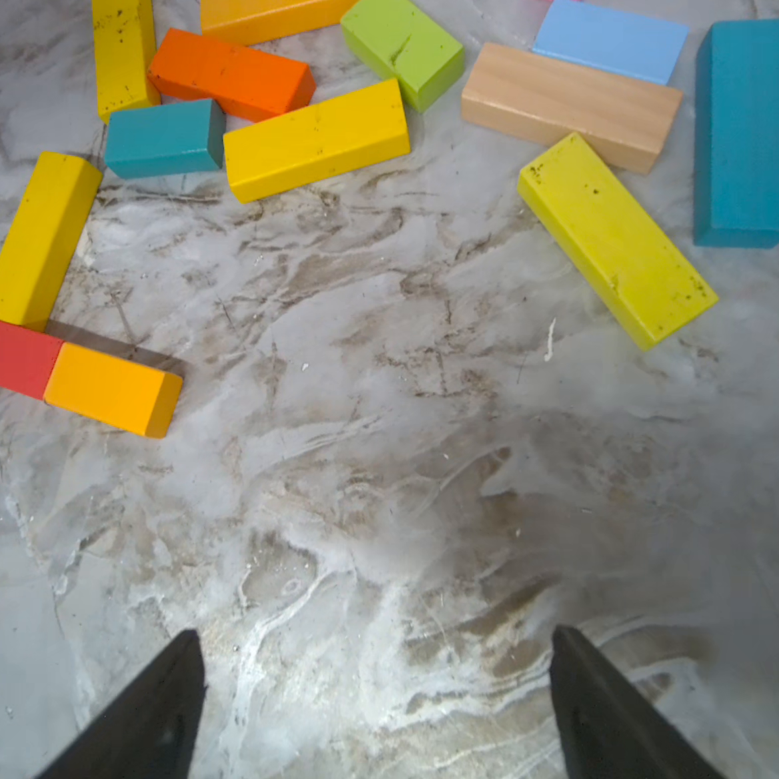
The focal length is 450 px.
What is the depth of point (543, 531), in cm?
18.1
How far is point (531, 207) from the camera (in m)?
0.202
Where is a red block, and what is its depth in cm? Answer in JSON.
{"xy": [9, 354], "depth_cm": 22.5}
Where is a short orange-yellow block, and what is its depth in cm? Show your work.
Location: (106, 387)
Edges: (52, 372), (173, 409)
Size in the image = √((173 - 52)² + (409 - 372)²) = 127 px
True size ≈ 6.3 cm
Distance from the camera = focal length · true size / size in the image = 450 · 6.3 / 127 = 22.3 cm
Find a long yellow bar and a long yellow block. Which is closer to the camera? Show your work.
Long yellow bar: pixel (342, 135), depth ≈ 21.3 cm
Long yellow block: pixel (653, 290), depth ≈ 17.6 cm
Compare the depths: 17.6 < 21.3
Closer: long yellow block
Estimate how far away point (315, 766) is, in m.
0.180
